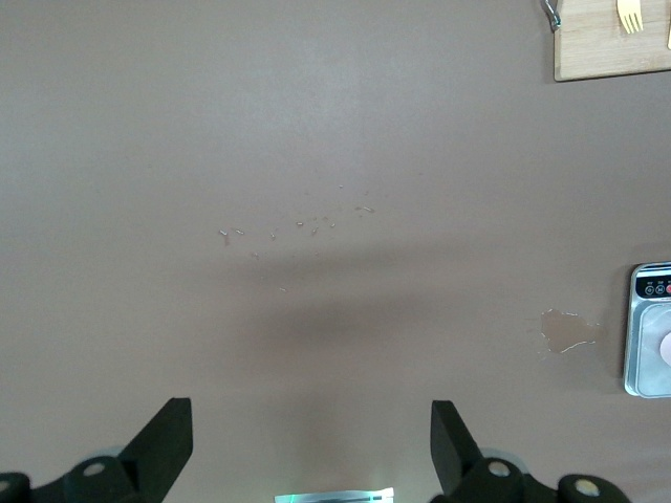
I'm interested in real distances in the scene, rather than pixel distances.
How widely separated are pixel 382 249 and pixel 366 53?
256mm

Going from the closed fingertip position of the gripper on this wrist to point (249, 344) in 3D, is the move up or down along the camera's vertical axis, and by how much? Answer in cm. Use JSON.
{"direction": "down", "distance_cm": 6.9}

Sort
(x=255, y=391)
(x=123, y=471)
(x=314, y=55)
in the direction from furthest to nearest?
(x=255, y=391)
(x=314, y=55)
(x=123, y=471)

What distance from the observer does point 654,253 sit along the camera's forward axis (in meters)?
0.572

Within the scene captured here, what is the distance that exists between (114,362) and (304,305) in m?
0.303

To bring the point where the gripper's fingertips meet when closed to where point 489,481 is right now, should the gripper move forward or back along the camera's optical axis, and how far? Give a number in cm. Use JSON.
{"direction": "back", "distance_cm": 6.5}

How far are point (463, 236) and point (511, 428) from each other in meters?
0.321

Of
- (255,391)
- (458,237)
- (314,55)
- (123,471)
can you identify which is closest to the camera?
(123,471)

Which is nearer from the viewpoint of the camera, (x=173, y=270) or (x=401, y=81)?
(x=401, y=81)

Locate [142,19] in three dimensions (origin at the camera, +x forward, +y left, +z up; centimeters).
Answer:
(50.3, 24.6, 29.6)

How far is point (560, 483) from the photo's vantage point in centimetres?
10.0

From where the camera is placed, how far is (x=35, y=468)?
65.0 centimetres

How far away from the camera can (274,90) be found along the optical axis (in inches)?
20.58

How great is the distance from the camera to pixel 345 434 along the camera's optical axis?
637mm

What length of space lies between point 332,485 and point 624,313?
20.57 inches

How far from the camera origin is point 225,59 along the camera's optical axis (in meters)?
0.514

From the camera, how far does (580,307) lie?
1.938 ft

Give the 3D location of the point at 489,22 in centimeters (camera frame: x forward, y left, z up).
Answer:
(50.4, -18.8, 29.3)

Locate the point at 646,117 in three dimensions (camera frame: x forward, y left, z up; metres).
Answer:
(0.530, -0.405, 0.182)

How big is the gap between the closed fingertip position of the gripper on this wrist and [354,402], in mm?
490

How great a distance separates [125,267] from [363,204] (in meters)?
0.350

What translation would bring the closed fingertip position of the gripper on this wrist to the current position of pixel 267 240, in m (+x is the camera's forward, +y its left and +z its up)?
(0.404, 0.089, 0.084)

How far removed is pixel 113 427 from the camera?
24.99 inches

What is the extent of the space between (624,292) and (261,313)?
0.529 metres

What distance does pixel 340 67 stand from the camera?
1.694 feet

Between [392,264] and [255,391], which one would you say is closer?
[392,264]

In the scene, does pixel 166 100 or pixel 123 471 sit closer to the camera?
pixel 123 471
